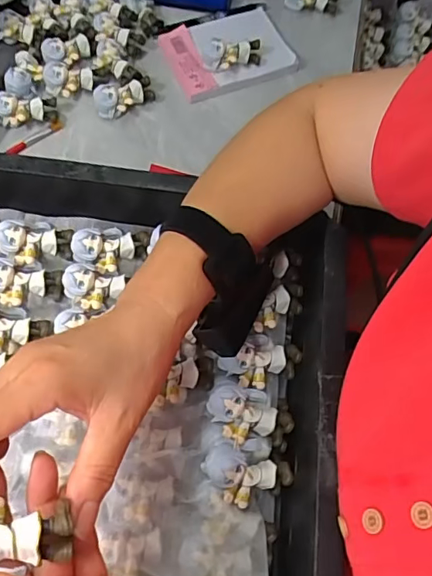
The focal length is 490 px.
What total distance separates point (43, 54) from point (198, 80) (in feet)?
0.53

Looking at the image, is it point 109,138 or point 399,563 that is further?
point 109,138

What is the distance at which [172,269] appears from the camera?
290 millimetres

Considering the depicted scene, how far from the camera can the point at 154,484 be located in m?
0.35

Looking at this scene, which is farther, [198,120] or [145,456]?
[198,120]

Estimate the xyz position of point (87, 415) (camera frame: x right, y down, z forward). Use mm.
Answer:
(-63, 63, 239)

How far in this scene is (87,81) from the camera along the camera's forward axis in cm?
50.4

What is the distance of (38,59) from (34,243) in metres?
0.23

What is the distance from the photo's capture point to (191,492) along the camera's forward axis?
13.55 inches

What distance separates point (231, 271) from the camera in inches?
12.10

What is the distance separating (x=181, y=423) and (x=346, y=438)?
145mm

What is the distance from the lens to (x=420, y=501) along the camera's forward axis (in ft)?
0.75

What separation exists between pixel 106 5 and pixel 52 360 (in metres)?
0.43

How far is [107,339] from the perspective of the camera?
25.3 cm

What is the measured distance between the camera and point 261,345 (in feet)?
1.29

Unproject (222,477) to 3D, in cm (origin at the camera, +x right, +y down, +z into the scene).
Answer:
(0.5, 12.7, 32.8)

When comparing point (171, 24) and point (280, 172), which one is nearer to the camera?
point (280, 172)

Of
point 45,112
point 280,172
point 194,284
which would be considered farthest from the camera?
point 45,112

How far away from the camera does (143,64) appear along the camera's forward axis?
512mm

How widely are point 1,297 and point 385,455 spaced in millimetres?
302

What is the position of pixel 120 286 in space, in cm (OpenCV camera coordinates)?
(-7.6, -0.1, 39.5)

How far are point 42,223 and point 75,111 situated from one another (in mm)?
148

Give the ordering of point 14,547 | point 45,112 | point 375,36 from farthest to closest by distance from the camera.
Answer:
1. point 375,36
2. point 45,112
3. point 14,547
